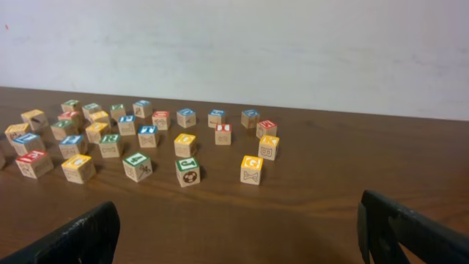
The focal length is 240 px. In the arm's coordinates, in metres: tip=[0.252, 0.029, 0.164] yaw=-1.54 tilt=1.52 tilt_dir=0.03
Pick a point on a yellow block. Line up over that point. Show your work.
Yellow block: pixel (251, 163)
Going straight down, the gripper lands: below the picture
Offset right in the picture ≈ 0.032 m
Offset up in the picture ≈ 0.226 m
Picture right, in the arm's axes = (cos(yaw), sin(yaw)) = (cos(-1.54), sin(-1.54)) = (0.031, -1.000)
Picture up, in the arm's axes = (-sin(yaw), cos(yaw)) = (1.000, 0.031)
Move = offset right × picture right + offset up × picture up = 0.032 × (0.031, -1.000) + 0.226 × (1.000, 0.031) = (0.227, -0.025) m
Target = tip + move = (0.252, 0.029) + (0.227, -0.025) = (0.479, 0.004) m
Length of the move = √(0.227² + (-0.025)²) = 0.228 m
Already lined up (within 0.02 m)? 0.228 ≥ 0.02, so no
